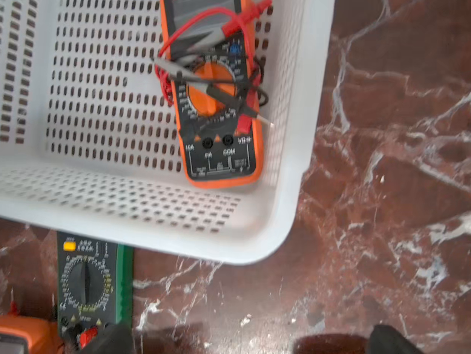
> Which way along the image's horizontal axis does the orange multimeter near <13, 338> need to go to meet the green-cased multimeter near <93, 263>? Reply with left or right.
Right
> Say whether the basket near <35, 132> appears up or down from the orange multimeter near <13, 338> in the image.
Up
> Which direction in the image should the basket near <35, 132> move to be in line with the gripper? Say right or left.
Right
> Seen in the photo, is the green-cased multimeter near <93, 263> positioned left or right of the orange-and-black multimeter near <221, 148>?
Left
> With respect to the image's vertical axis, is the basket near <35, 132> displaced down or up from the green-cased multimeter near <93, 263>?
Up
